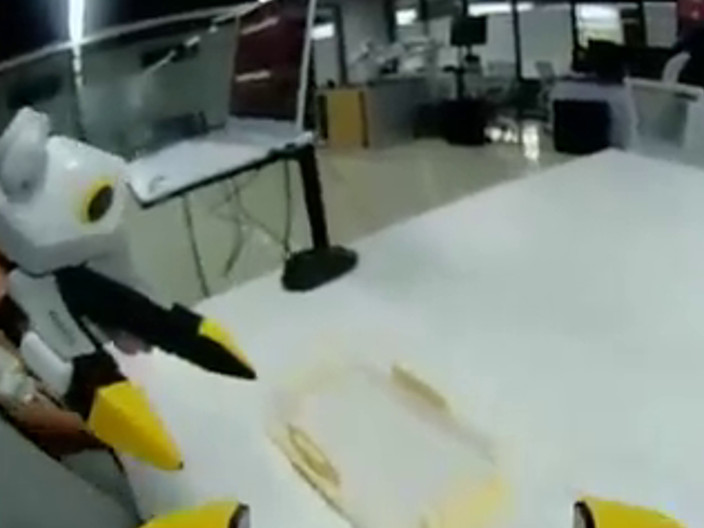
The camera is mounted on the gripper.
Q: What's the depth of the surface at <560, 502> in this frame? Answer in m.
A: Somewhere near 0.245 m.
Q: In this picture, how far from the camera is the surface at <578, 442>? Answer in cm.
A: It's 28.7 cm away.
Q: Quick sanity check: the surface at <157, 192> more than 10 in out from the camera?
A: Yes
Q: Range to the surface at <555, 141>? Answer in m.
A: That's 4.078 m.
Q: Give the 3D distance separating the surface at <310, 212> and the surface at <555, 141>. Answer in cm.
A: 389.4 cm
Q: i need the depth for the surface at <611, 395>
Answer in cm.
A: Close to 32.0 cm.
